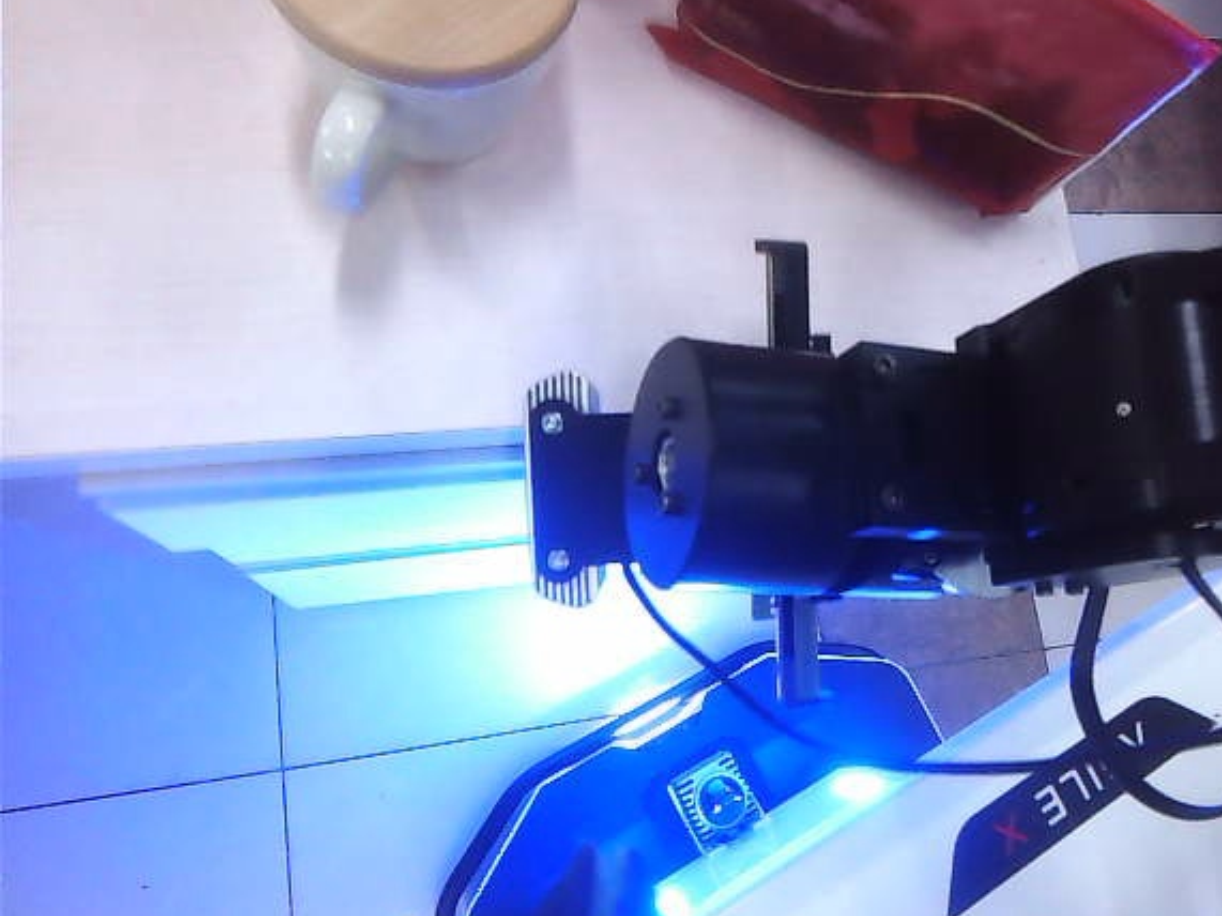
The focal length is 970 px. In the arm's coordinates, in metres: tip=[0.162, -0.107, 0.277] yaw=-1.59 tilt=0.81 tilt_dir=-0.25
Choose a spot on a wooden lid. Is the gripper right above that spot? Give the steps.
Wooden lid: at (407, 13)
Where the gripper would land: (467, 748)
Offset right in the picture ≈ -0.049 m
Offset up in the picture ≈ 0.229 m
Picture right, in the arm's axes = (cos(yaw), sin(yaw)) = (cos(-1.59), sin(-1.59)) = (-0.019, -1.000)
Picture up, in the arm's axes = (-sin(yaw), cos(yaw)) = (1.000, -0.019)
Move = offset right × picture right + offset up × picture up = -0.049 × (-0.019, -1.000) + 0.229 × (1.000, -0.019) = (0.230, 0.045) m
Goal = tip + move = (0.162, -0.107) + (0.230, 0.045) = (0.392, -0.062) m
Distance to move = √(0.230² + 0.045²) = 0.234 m
Lined up (within 0.02 m)? 0.234 ≥ 0.02, so no
